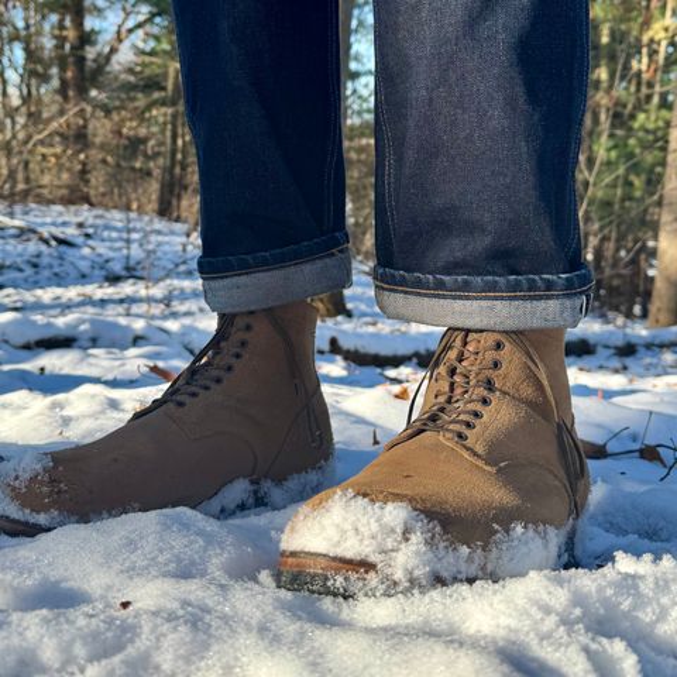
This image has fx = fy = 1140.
The estimate for the length of the denim cuff at pixel (484, 299) is 19.7 cm.
From where the picture was taken, the leather sole at pixel (366, 571) is about 91.1 cm away.
